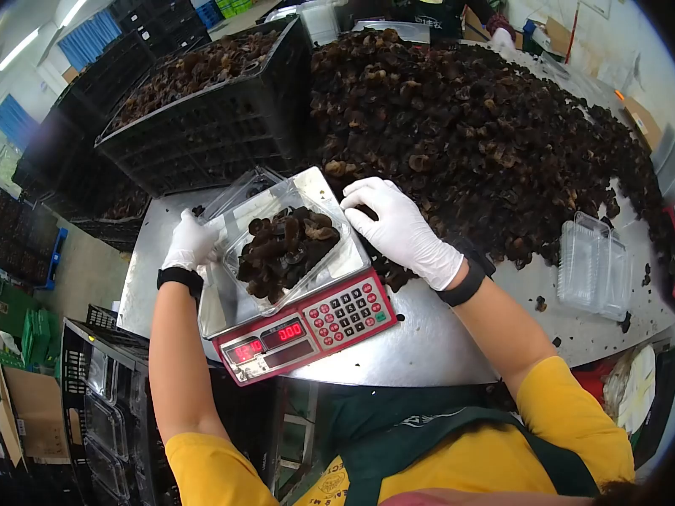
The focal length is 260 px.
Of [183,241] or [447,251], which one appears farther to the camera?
[183,241]

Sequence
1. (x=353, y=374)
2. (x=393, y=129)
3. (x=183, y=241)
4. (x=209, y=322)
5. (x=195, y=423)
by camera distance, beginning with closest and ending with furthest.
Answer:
(x=195, y=423) → (x=183, y=241) → (x=209, y=322) → (x=353, y=374) → (x=393, y=129)

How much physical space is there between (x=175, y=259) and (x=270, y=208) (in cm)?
19.0

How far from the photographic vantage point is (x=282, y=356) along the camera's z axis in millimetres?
396

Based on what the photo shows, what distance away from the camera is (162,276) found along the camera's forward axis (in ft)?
0.90

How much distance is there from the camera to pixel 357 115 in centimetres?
48.1

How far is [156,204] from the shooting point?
68.1 cm

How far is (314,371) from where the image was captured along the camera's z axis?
43.2 centimetres

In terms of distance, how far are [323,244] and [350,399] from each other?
318mm

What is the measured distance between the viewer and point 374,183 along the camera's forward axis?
31.7cm

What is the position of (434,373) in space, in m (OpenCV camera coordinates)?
(0.167, 0.206, 0.387)

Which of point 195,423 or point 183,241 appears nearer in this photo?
point 195,423

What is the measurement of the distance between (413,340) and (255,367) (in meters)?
0.27

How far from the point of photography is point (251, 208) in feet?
1.46

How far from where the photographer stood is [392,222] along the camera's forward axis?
27.9 cm

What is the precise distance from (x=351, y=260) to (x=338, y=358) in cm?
18.5

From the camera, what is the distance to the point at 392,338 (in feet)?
1.40

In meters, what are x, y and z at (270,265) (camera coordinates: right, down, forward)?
(-0.088, 0.017, 0.336)

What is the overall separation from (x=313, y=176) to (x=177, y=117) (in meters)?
0.32

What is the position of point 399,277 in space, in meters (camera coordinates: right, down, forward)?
(0.111, 0.043, 0.451)

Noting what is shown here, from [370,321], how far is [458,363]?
6.98 inches

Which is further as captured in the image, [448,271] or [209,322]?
[209,322]

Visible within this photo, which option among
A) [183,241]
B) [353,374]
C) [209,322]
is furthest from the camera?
[353,374]
